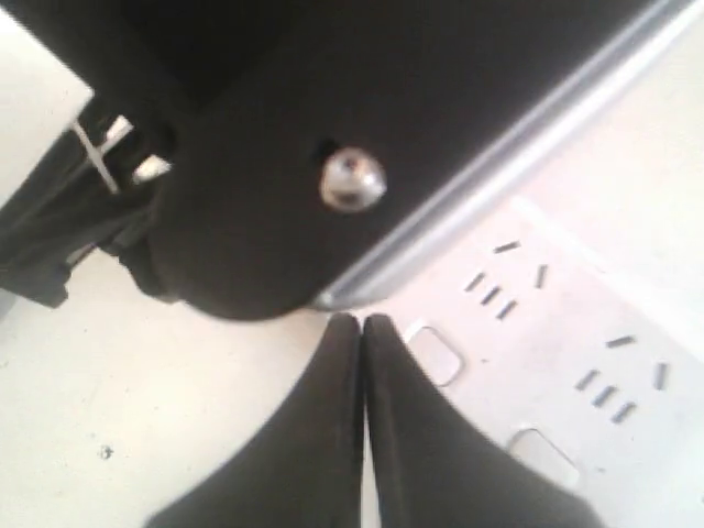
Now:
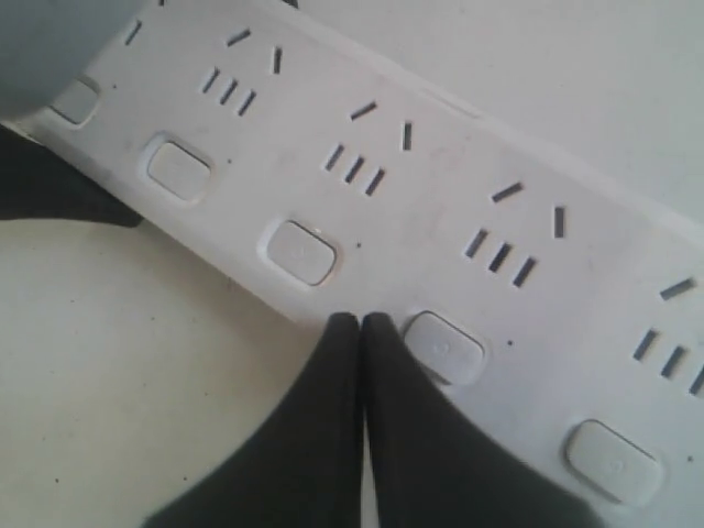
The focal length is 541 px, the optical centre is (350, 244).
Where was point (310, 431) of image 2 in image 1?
on the gripper
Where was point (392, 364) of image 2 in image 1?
on the gripper
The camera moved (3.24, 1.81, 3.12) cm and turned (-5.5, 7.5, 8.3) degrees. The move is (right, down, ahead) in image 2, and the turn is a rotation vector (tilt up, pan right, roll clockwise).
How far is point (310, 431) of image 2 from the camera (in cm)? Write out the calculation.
Match in image 1: it moves with the camera, so can't triangulate
Depth by eye ~ 8.1 cm
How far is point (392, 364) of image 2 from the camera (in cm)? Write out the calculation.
Match in image 1: it moves with the camera, so can't triangulate
Depth by eye ~ 9.5 cm
